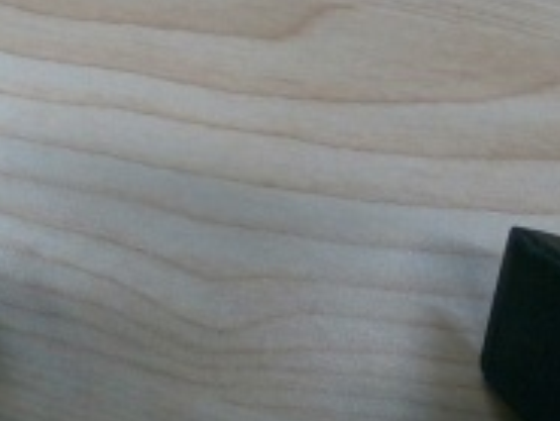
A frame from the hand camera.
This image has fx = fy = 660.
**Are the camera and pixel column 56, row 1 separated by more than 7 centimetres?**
yes

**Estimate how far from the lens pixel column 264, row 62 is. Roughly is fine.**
approximately 13 centimetres

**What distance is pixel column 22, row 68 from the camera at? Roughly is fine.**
approximately 12 centimetres

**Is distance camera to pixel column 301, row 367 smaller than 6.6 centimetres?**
no

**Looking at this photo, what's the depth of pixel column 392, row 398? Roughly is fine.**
approximately 10 centimetres

